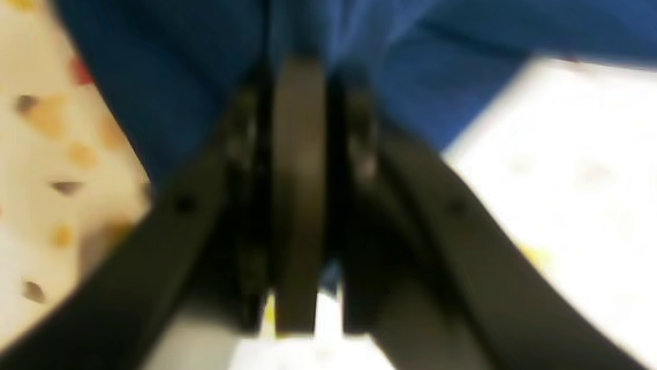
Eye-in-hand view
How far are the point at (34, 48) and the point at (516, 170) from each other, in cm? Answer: 16.2 centimetres
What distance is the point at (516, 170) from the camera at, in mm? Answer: 207 millimetres
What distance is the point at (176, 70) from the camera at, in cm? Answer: 18.0 centimetres
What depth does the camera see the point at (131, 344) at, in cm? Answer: 6.1 centimetres
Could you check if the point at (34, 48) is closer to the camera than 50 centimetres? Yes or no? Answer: yes
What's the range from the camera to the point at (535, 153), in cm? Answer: 20.6 centimetres
